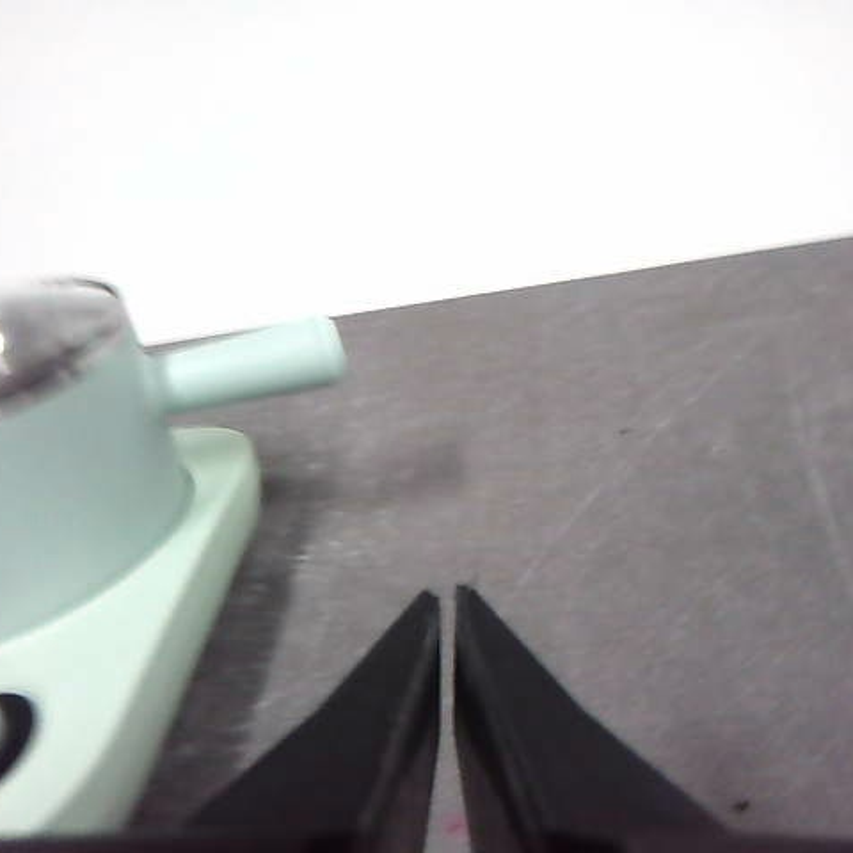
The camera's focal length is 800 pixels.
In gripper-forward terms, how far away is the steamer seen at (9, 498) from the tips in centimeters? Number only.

15.0

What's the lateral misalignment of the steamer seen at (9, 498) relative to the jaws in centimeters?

15.2 left

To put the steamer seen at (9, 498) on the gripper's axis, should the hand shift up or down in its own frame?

down

